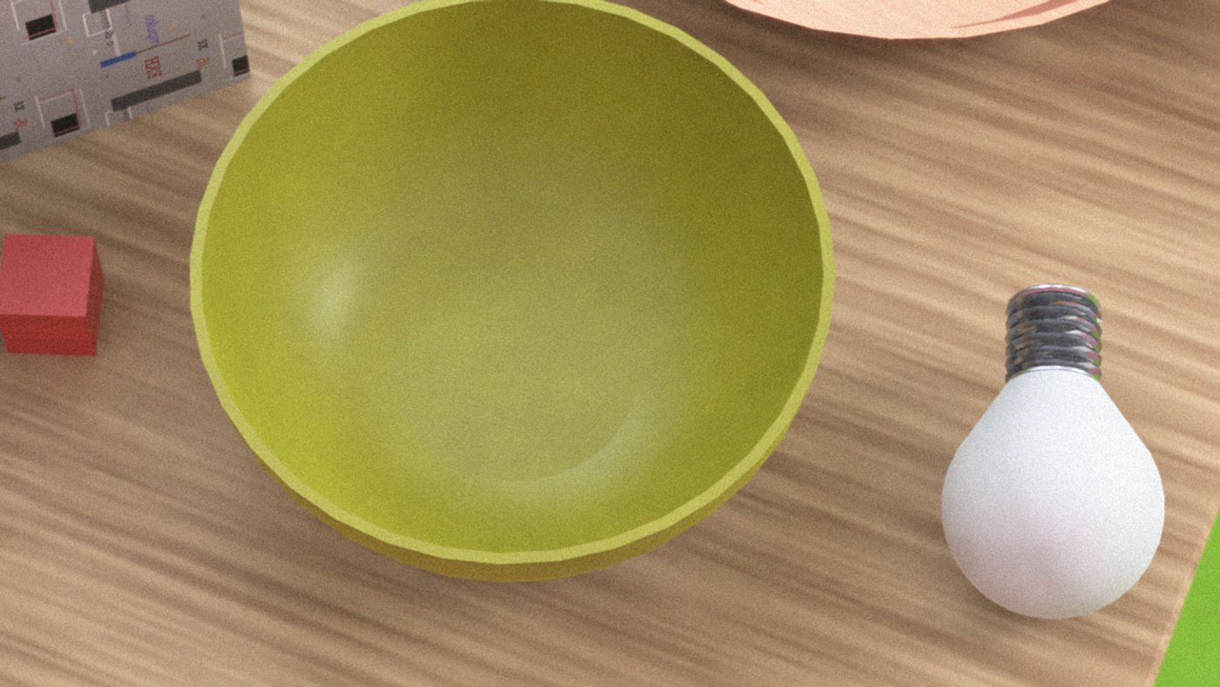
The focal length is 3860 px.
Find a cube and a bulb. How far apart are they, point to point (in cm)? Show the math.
Cube: at (50, 295), depth ~ 103.8 cm
Bulb: at (1053, 472), depth ~ 98.0 cm
Difference across the image ~ 26.7 cm
Depth difference = 103.8 - 98.0 = 5.8 cm
Total distance = sqrt(difference across the image**2 + depth difference**2) = sqrt(26.7**2 + 5.8**2) = 27.3 cm
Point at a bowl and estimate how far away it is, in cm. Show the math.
Location: (512, 284)
Opposite edges: (190, 291), (833, 291)
Span in the image = 833 - 190 = 643 px
True span ~ 16.5 cm
Depth = focal length * true span / span in the image = 3860 * 16.5 / 643 = 99.1 cm
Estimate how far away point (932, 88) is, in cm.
109.5
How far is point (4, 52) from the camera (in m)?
1.035
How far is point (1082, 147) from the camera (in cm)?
108.7
